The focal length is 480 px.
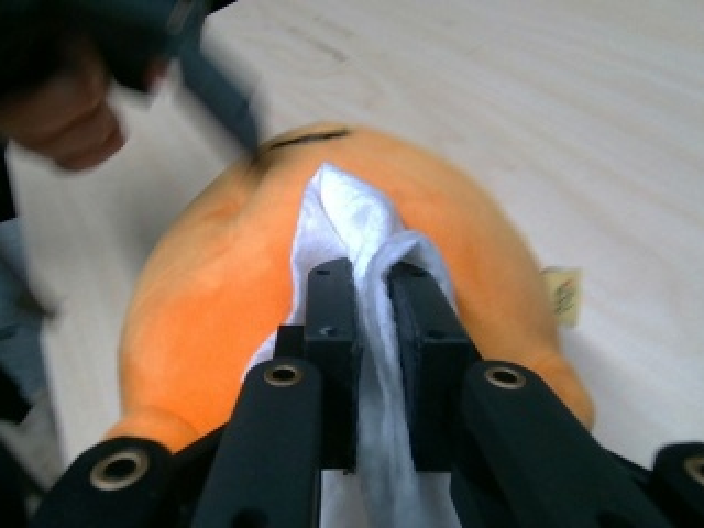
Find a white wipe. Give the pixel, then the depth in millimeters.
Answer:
(348, 221), 103 millimeters

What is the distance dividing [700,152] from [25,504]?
0.415 metres

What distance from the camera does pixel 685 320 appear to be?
0.192 metres

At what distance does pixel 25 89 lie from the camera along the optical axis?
0.149 metres

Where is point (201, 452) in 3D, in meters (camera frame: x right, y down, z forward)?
(-0.020, 0.025, 0.062)

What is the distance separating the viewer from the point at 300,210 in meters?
0.116

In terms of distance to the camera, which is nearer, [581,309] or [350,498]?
[350,498]

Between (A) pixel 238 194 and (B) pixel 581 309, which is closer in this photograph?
(A) pixel 238 194

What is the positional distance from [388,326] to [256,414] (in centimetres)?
3.6

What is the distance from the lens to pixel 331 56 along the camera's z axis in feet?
1.229

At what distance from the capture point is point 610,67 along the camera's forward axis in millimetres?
297

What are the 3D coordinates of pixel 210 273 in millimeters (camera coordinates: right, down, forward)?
(-35, 2, 117)

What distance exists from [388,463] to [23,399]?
1.554ft

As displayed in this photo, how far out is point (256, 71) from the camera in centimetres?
38.5

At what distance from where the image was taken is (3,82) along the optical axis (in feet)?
0.485

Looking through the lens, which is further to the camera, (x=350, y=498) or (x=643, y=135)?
(x=643, y=135)

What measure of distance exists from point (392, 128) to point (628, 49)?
0.498 ft

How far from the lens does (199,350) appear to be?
102mm
